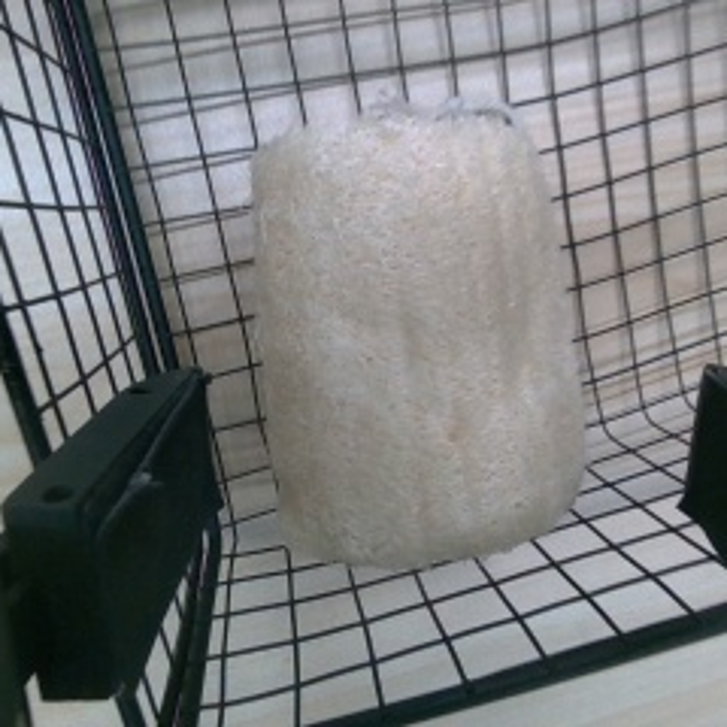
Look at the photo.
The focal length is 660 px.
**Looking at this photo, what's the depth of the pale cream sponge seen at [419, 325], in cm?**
Somewhere near 11.0 cm.

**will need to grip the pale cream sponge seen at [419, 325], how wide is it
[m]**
I'd put it at 0.060 m.

